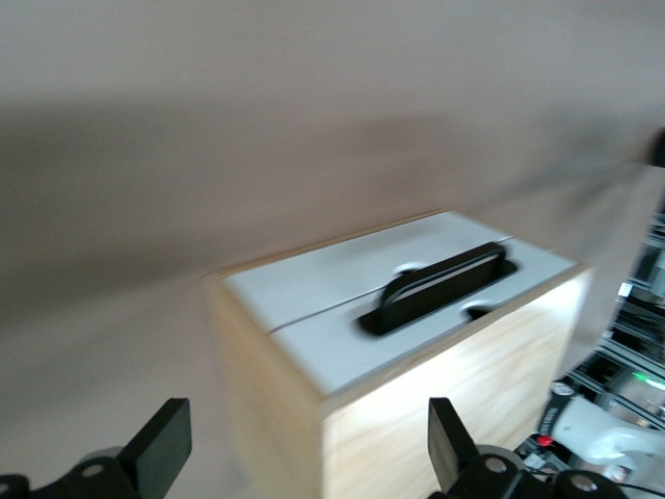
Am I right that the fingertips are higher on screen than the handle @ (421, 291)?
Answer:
no
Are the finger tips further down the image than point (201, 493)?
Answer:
no
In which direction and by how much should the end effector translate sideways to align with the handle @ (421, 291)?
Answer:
right 8.1 cm
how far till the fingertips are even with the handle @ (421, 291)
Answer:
about 17.4 cm
